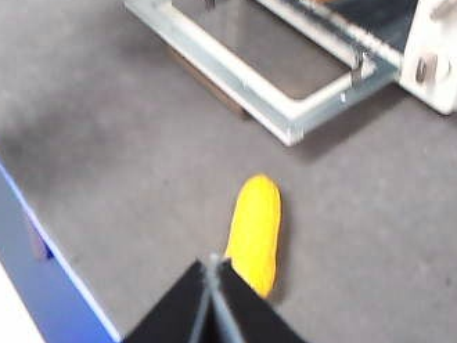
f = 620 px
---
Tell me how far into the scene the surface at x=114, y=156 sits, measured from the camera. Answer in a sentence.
The distance between the lens and the surface at x=114, y=156 is 25.2 inches.
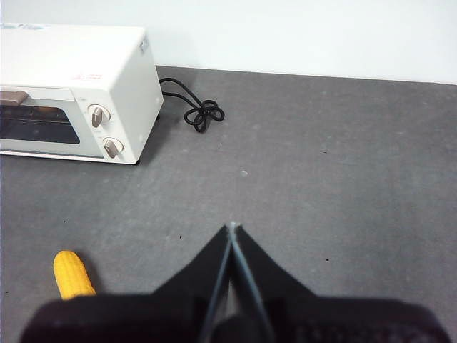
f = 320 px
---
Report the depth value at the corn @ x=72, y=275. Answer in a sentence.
The estimated depth of the corn @ x=72, y=275 from the camera is 18.8 inches.
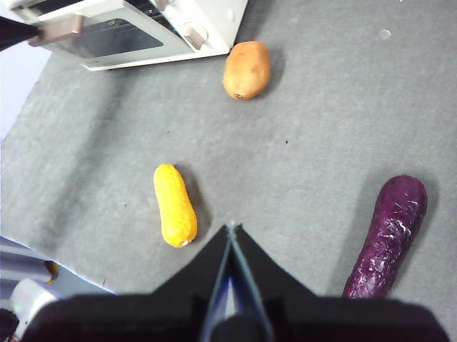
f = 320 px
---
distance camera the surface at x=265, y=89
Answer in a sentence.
The surface at x=265, y=89 appears at a camera distance of 18.5 inches.
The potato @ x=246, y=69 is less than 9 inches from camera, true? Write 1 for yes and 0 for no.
0
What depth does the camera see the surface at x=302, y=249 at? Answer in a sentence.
The distance between the lens and the surface at x=302, y=249 is 14.0 inches.
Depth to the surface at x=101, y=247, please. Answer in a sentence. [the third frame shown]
The surface at x=101, y=247 sits 19.8 inches from the camera.
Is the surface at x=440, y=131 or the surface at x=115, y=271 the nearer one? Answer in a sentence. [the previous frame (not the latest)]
The nearer to the camera, of the surface at x=440, y=131 and the surface at x=115, y=271, is the surface at x=115, y=271.
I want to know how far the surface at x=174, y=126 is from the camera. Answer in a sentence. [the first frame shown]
The camera is separated from the surface at x=174, y=126 by 26.2 inches.
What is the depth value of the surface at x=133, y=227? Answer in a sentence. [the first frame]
In camera coordinates, the surface at x=133, y=227 has a depth of 23.2 inches.
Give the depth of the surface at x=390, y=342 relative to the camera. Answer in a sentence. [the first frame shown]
From the lens, the surface at x=390, y=342 is about 20.6 inches away.
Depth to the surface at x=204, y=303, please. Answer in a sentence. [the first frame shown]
The distance between the lens and the surface at x=204, y=303 is 4.3 inches.
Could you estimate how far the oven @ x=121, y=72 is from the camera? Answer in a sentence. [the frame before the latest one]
Looking through the camera, the oven @ x=121, y=72 is about 21.2 inches away.
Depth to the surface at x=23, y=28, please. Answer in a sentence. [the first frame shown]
The surface at x=23, y=28 has a depth from the camera of 30.0 inches.
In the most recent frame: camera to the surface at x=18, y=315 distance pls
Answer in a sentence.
The distance from the camera to the surface at x=18, y=315 comes out to 20.4 inches.
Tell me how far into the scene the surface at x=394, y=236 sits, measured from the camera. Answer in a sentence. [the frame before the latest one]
The surface at x=394, y=236 sits 21.7 inches from the camera.
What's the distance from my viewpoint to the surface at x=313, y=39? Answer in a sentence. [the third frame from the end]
Relative to the camera, the surface at x=313, y=39 sits at a depth of 27.5 inches.
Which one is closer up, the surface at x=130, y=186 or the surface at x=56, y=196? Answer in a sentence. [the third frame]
Between the surface at x=130, y=186 and the surface at x=56, y=196, the one more in the foreground is the surface at x=130, y=186.
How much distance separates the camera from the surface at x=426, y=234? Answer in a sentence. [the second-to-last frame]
The estimated depth of the surface at x=426, y=234 from the camera is 21.7 inches.
